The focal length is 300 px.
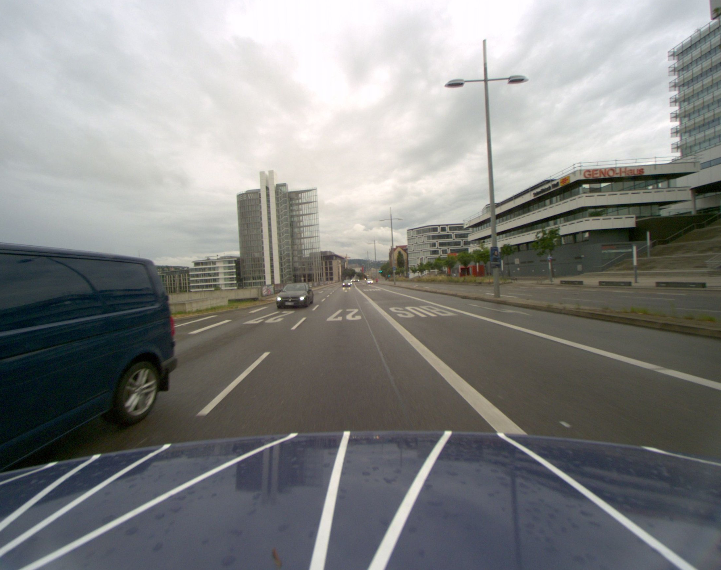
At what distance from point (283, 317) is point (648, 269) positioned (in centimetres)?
5075

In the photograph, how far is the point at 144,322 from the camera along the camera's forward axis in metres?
3.54

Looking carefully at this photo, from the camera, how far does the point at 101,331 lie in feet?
9.51

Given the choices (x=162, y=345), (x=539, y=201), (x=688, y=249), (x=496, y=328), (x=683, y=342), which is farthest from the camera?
(x=539, y=201)

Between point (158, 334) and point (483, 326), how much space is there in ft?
28.7

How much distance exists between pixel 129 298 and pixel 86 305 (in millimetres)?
558

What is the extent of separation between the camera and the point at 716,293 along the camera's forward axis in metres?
18.9

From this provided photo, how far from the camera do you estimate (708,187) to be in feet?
193

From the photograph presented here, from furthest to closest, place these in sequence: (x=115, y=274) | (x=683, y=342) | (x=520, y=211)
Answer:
(x=520, y=211)
(x=683, y=342)
(x=115, y=274)

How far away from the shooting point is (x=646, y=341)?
7.19 meters

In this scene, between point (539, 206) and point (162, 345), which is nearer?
point (162, 345)

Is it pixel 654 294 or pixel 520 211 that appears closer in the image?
pixel 654 294

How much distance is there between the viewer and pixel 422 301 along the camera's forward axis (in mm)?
19296

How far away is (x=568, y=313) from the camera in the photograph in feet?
35.7

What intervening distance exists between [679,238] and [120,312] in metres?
69.0

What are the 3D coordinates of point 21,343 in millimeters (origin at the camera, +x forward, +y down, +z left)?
(2167, 447, 2585)

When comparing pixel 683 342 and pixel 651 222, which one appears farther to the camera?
pixel 651 222

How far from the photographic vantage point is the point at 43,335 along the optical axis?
2.34 metres

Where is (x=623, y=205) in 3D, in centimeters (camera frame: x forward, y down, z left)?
(5503, -1394, -4617)

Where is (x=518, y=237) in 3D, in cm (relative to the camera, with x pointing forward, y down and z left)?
(7134, -1107, -3630)

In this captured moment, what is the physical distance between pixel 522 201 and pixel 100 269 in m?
74.6

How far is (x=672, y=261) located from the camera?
4047 cm

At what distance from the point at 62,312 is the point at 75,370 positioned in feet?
1.73
